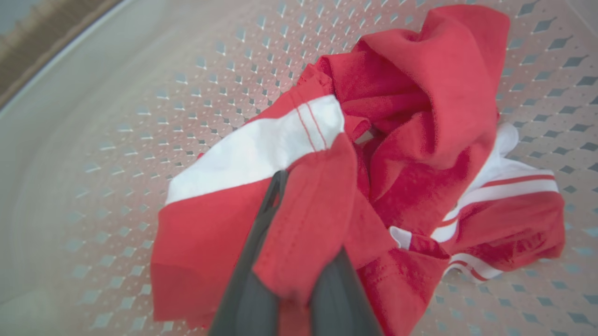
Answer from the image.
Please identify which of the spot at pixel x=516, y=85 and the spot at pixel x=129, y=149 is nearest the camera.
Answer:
The spot at pixel x=129, y=149 is closer.
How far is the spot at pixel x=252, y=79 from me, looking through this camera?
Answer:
About 131 millimeters from the camera.
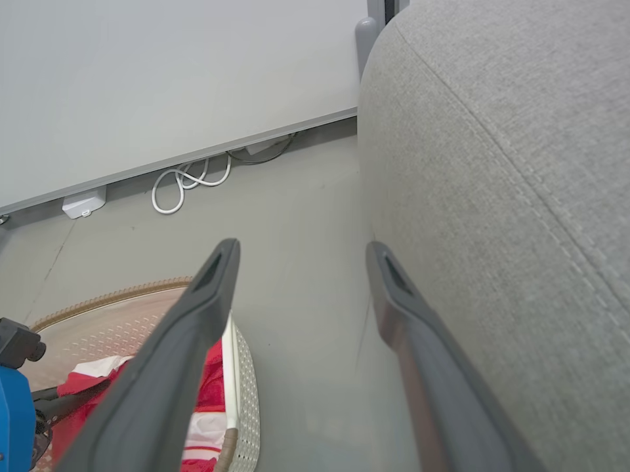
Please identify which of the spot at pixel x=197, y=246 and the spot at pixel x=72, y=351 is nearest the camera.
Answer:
The spot at pixel x=72, y=351 is closer.
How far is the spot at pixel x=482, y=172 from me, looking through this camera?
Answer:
About 161 millimeters from the camera.
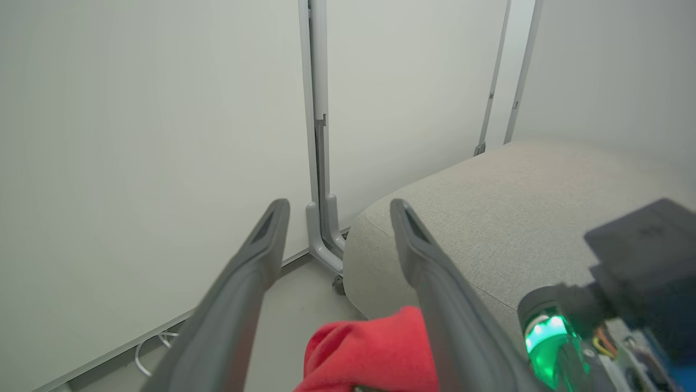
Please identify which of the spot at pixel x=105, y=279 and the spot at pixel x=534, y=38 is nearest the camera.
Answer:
The spot at pixel x=105, y=279 is closer.
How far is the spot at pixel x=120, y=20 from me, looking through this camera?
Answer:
About 420 millimeters from the camera.
